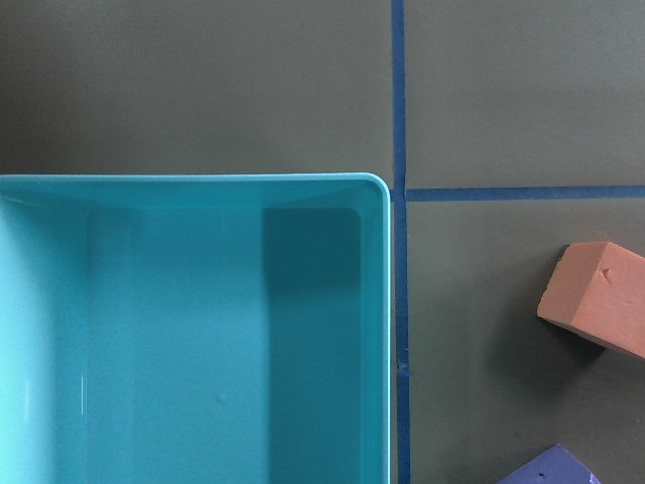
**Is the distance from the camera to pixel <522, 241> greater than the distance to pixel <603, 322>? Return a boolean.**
True

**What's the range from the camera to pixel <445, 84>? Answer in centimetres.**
Looks like 37.1 centimetres.

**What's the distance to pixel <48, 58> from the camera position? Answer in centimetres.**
About 38.0 centimetres from the camera.

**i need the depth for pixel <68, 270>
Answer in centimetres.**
Close to 35.7 centimetres.

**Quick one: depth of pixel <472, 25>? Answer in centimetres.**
It's 37.1 centimetres away.

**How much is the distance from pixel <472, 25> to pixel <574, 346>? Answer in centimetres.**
26.5 centimetres

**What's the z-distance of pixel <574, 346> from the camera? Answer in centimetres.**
Estimated at 36.7 centimetres.

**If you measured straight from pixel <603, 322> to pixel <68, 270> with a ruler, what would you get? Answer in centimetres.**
I get 38.4 centimetres.

